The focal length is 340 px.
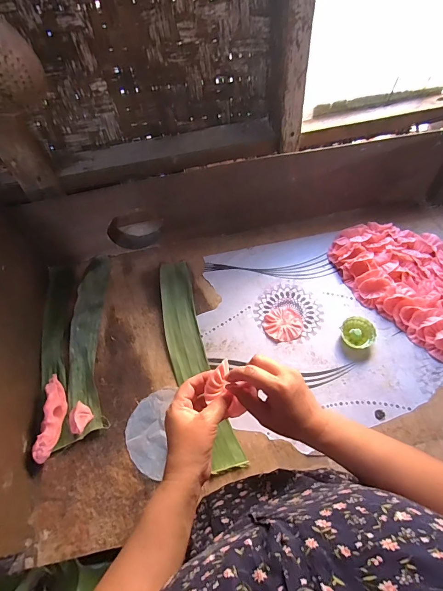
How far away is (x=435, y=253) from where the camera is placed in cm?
68.8

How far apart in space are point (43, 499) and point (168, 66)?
2.600 ft

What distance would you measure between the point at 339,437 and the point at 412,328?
358 millimetres

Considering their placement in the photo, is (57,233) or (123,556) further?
(57,233)

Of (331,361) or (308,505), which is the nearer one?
(308,505)

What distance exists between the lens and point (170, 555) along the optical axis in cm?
31.3

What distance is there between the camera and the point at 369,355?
61.5 centimetres

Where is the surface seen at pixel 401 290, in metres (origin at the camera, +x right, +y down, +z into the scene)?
(0.349, -0.010, 0.649)

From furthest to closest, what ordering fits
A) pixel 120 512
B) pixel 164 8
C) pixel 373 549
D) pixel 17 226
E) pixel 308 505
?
pixel 17 226
pixel 164 8
pixel 120 512
pixel 308 505
pixel 373 549

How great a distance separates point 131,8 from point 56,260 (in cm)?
49.0

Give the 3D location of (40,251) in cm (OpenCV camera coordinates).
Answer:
(-38.3, -9.4, 71.1)

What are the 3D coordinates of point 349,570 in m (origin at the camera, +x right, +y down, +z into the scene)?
(0.084, 0.181, 0.221)

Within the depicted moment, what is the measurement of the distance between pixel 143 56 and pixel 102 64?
78 mm

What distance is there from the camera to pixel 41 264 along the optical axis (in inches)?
28.08

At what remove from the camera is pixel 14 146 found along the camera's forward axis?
0.581 m

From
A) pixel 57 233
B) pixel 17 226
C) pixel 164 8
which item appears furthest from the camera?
pixel 57 233

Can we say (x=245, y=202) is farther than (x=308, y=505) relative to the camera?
Yes

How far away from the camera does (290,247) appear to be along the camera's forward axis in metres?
0.763

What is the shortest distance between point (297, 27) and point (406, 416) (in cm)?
65.3

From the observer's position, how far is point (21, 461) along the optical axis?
52.5 cm

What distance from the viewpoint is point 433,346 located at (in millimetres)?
607

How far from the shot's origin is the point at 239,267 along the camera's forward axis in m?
0.734

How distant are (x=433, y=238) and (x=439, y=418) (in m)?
0.363
